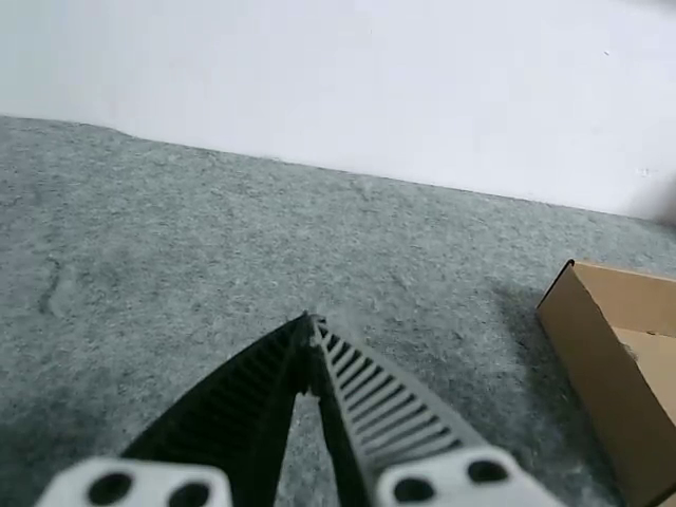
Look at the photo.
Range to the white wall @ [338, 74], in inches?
Somewhere near 15.9 in.
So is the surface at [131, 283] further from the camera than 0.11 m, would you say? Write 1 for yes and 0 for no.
1
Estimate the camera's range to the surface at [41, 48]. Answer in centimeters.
It's 36.8 cm away.
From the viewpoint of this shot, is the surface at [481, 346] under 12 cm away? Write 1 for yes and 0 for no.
0
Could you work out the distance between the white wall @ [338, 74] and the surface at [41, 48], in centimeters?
Straight line: 23.3 cm.
